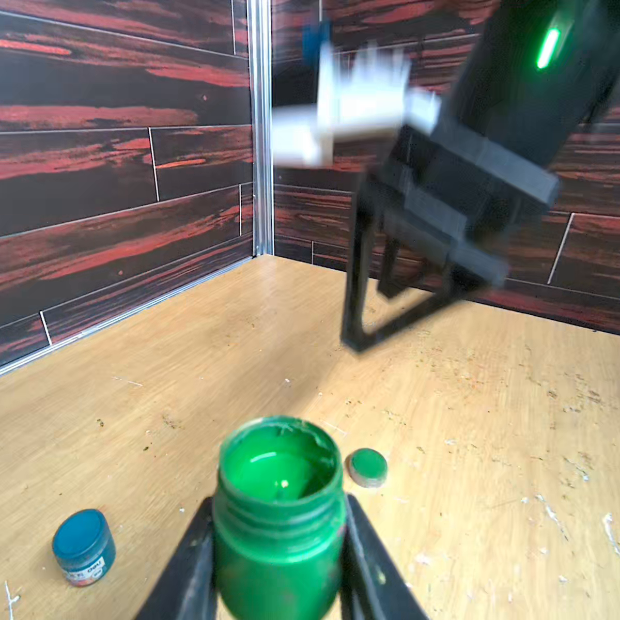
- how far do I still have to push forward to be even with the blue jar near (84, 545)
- 0.076 m
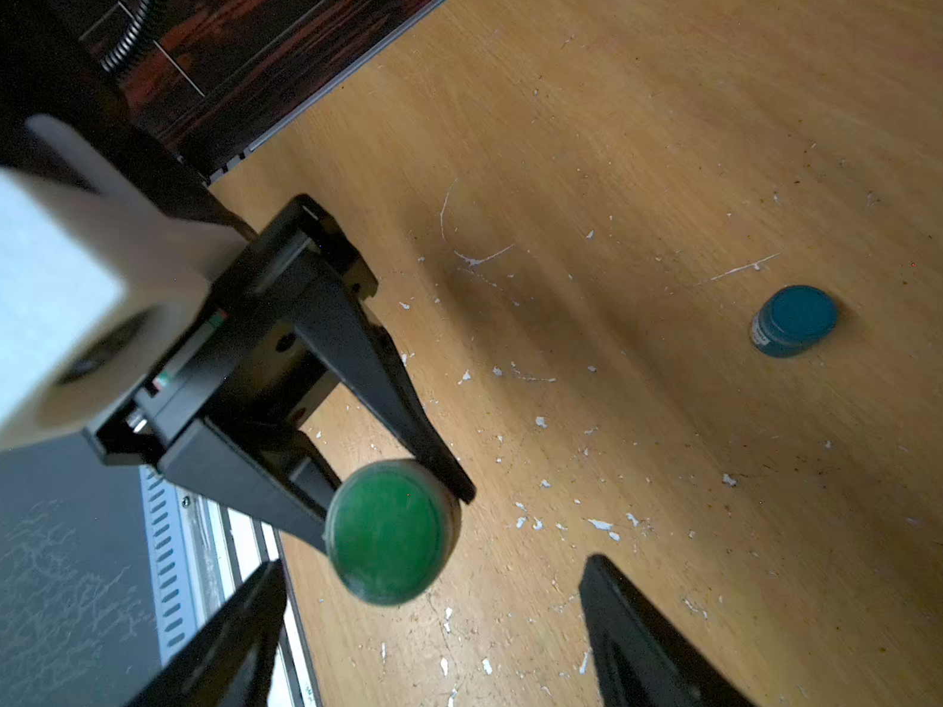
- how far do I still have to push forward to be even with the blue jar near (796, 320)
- 0.156 m
